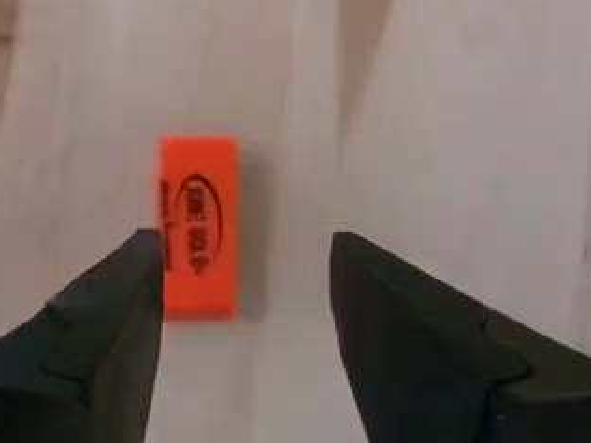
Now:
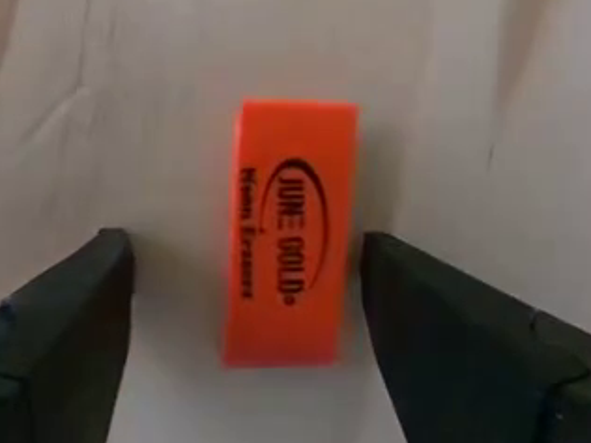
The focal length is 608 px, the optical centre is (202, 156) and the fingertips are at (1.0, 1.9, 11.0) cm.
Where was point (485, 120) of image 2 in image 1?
[329, 145]
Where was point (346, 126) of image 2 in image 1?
[230, 151]
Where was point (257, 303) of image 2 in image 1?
[177, 274]
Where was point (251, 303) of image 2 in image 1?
[173, 275]
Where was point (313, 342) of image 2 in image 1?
[218, 301]
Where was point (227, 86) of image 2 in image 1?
[147, 127]
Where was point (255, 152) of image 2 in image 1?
[169, 170]
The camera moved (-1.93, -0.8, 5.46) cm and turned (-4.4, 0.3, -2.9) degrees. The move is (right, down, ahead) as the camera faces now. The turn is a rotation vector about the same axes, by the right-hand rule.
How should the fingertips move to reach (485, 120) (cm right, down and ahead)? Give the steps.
In image 1: (329, 145)
Lens distortion: small
Without the rotation = (329, 145) rotated by (4.4, -0.3, 2.9) degrees = (328, 105)
Shift in x = 328 - 485 = -157 px
Pixels from centre = 328 - 202 = 126 px
Depth = (focal length * move right - pixels from centre * move ahead) / shift = (608 * (-1.93) - 126 * 5.46) / (-157) = (-1173.44 - 687.96) / (-157) = -1861.4 / (-157) = 11.9 cm
Right of the camera = (x - centre x) * depth / focal length = (485 - 202) * 11.9 / 608 = 5.5 cm
Down from the camera = (y - centre y) * depth / focal length = (120 - 156) * 11.9 / 608 = -0.7 cm
Offset = (right, down, depth) - fingertips = (5.5, -0.7, 11.9) - (1.0, 1.9, 11.0) = (4.5, -2.6, 0.9) cm
Between the fingers? no
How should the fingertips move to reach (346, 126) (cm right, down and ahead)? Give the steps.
In image 1: (230, 151)
Lens distortion: small
Without the rotation = (230, 151) rotated by (4.4, -0.3, 2.9) degrees = (228, 106)
Shift in x = 228 - 346 = -118 px
Pixels from centre = 228 - 202 = 26 px
Depth = (focal length * move right - pixels from centre * move ahead) / shift = (608 * (-1.93) - 26 * 5.46) / (-118) = (-1173.44 - 141.96) / (-118) = -1315.4 / (-118) = 11.1 cm
Right of the camera = (x - centre x) * depth / focal length = (346 - 202) * 11.1 / 608 = 2.6 cm
Down from the camera = (y - centre y) * depth / focal length = (126 - 156) * 11.1 / 608 = -0.5 cm
Offset = (right, down, depth) - fingertips = (2.6, -0.5, 11.1) - (1.0, 1.9, 11.0) = (1.6, -2.4, 0.1) cm
Between the fingers? no
